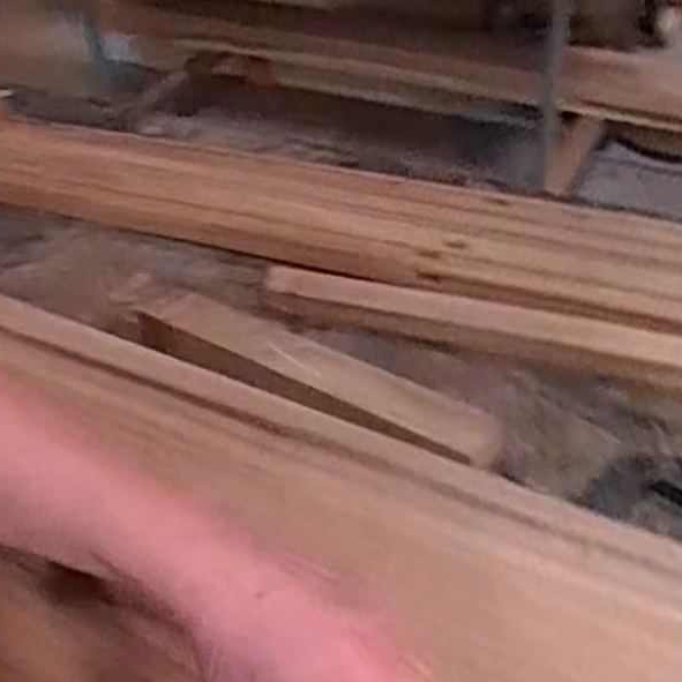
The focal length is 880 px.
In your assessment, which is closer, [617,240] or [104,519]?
[104,519]

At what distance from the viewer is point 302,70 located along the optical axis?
8.322ft

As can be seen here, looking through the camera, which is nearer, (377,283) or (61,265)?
(377,283)

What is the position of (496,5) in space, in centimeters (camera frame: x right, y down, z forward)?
(39.4, -84.9, 225.9)

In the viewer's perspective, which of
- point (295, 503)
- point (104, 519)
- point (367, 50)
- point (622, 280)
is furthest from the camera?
point (367, 50)

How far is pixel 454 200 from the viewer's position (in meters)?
0.917

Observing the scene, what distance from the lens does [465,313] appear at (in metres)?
0.815

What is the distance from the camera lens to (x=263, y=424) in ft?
2.195

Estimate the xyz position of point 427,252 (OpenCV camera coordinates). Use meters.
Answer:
(0.084, -0.086, 0.860)

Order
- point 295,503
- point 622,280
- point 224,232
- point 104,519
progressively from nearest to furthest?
1. point 104,519
2. point 295,503
3. point 622,280
4. point 224,232

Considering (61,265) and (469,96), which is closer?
(61,265)

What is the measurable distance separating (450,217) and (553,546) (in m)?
0.427

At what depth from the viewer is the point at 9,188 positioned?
109.5cm

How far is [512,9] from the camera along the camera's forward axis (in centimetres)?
222.6

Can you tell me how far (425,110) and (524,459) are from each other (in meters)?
1.922

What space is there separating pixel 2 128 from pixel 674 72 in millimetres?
1352

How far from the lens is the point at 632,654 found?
0.498 metres

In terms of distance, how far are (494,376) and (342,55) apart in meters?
1.816

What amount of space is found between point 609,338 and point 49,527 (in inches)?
21.14

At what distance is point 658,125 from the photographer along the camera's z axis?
1900 mm

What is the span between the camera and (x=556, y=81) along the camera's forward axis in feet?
6.363

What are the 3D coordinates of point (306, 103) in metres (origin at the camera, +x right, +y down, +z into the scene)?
(-0.106, -0.720, 2.688)

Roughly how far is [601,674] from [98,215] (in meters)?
0.782
